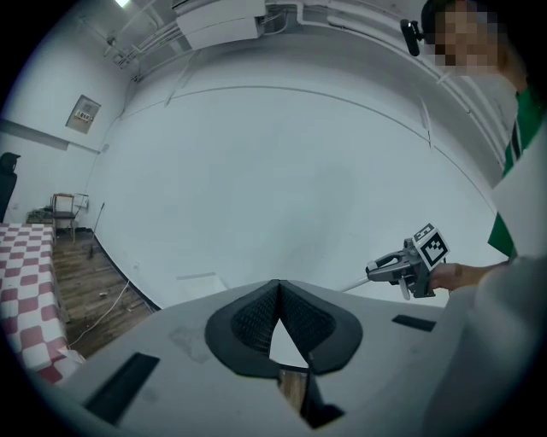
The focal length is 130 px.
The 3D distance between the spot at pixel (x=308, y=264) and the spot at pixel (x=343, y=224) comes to 0.298 meters.
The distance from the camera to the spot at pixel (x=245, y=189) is 0.739 meters.
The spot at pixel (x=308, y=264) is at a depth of 0.684 meters.
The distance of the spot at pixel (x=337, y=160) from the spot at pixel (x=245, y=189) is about 0.571 meters.
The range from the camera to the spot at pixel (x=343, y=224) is 0.672 meters.
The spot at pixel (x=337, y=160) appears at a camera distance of 0.688 meters.
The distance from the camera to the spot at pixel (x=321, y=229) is 0.685 meters.
